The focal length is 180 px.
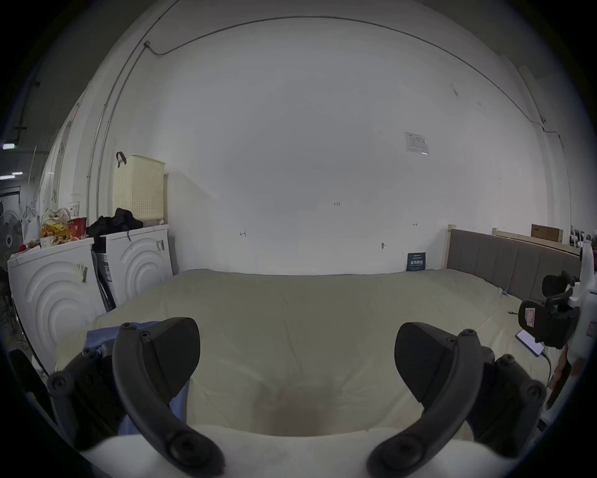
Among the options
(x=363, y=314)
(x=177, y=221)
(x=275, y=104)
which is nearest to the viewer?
(x=363, y=314)

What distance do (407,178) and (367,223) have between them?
0.471 m

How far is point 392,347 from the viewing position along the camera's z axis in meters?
0.422

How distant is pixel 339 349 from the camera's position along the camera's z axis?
445mm

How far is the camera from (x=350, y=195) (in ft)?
3.679

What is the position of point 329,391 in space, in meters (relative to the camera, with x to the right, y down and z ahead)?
(0.069, 0.346, 0.301)

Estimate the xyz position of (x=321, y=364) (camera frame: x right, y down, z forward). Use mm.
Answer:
(60, 332, 390)

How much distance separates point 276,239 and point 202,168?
0.794 meters

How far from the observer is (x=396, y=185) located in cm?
109.4

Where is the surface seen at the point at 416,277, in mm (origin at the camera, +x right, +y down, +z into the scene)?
(759, 244, 966)

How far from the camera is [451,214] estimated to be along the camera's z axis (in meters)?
1.084

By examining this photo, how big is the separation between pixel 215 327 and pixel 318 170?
1052 millimetres

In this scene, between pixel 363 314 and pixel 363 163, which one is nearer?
pixel 363 314

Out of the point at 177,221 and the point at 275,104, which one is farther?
the point at 177,221

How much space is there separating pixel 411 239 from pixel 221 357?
1329mm

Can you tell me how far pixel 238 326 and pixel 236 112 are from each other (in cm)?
139.5

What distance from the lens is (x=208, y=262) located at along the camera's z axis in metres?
1.227

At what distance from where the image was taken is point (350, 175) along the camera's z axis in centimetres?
110.3

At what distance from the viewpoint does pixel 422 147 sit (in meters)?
1.035

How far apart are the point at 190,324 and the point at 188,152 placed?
1.521 m

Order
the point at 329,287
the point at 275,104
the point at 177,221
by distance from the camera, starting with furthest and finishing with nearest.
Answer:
the point at 177,221
the point at 275,104
the point at 329,287

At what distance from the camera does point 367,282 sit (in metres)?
0.969

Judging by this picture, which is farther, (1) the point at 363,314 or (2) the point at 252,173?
(2) the point at 252,173
